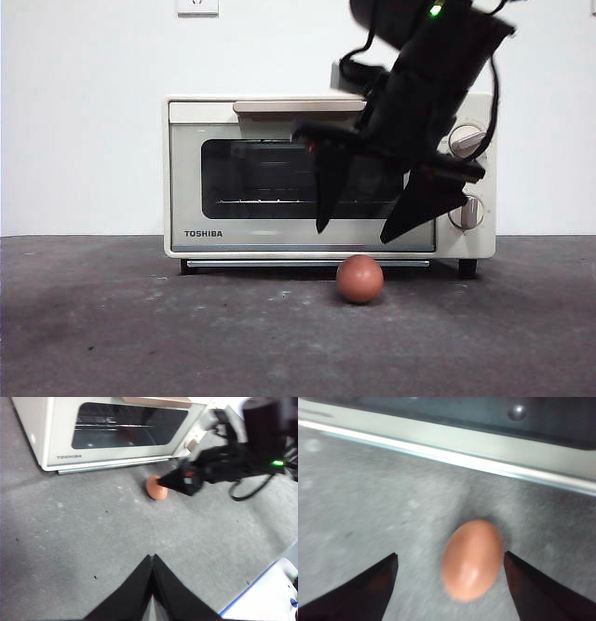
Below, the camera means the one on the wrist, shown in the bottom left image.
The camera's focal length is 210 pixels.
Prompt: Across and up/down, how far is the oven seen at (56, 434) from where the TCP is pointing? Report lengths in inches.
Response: left by 5.5, up by 2.5

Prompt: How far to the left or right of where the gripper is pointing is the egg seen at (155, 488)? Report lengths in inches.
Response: right by 0.2

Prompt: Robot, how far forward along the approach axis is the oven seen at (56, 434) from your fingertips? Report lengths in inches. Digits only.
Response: 8.6

